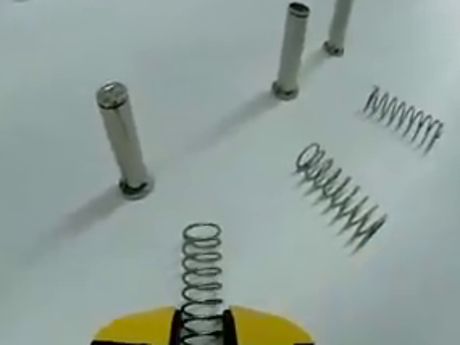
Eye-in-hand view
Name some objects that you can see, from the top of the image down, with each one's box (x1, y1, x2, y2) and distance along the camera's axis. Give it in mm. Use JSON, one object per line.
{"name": "metal cylindrical rod", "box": [271, 2, 310, 100], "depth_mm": 195}
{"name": "metal cylindrical rod", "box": [97, 82, 153, 200], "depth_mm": 115}

